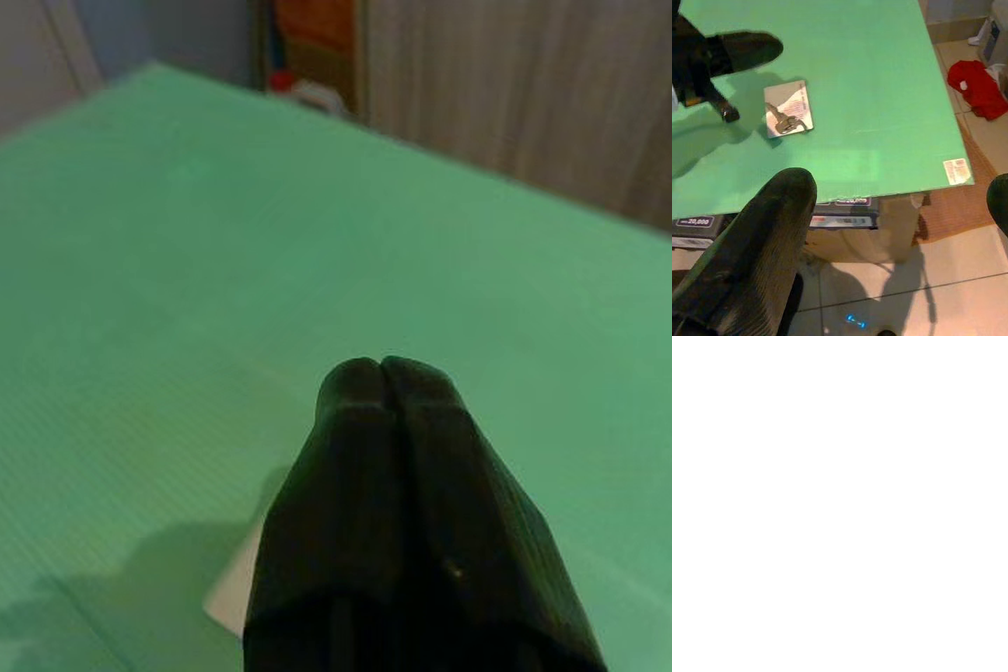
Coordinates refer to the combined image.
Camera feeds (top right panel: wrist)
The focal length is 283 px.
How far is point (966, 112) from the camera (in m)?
0.995
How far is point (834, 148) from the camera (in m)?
0.309
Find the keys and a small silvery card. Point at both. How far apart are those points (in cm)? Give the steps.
Keys: at (784, 120), depth ≈ 32.3 cm
Small silvery card: at (789, 106), depth ≈ 33.3 cm
Difference in the image plane ≈ 1.8 cm
Depth difference = 33.3 − 32.3 = 1.0 cm
Distance = √(difference in the image plane² + depth difference²) = √(1.8² + 1.0²) = 2.1 cm
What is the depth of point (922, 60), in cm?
37.4
